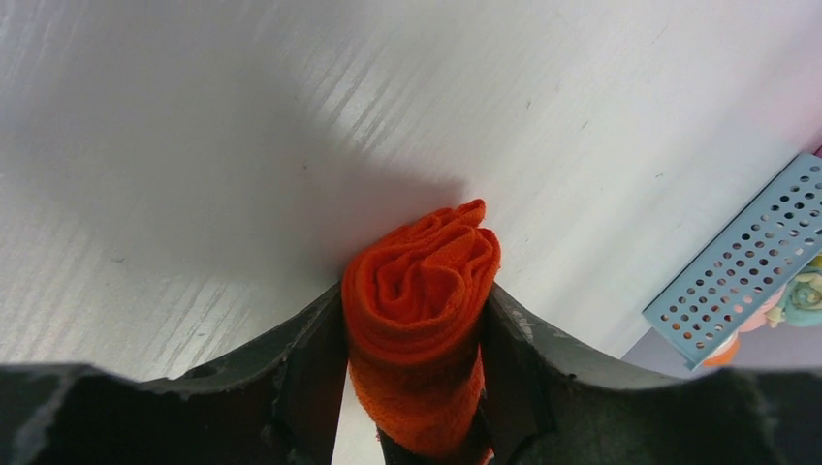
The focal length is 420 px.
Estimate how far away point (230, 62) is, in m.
0.082
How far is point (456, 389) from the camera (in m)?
0.123
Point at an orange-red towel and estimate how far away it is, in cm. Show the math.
Pixel: (418, 280)
Edges: (344, 314), (477, 331)
Span in pixels = √((477 − 344)² + (331 − 314)²) = 134 px
Real span ≈ 3.8 cm
Depth = focal length × real span / span in pixels = 420 × 3.8 / 134 = 11.9 cm
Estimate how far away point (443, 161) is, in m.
0.136
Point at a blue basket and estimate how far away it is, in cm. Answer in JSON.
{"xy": [766, 246], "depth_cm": 48.0}
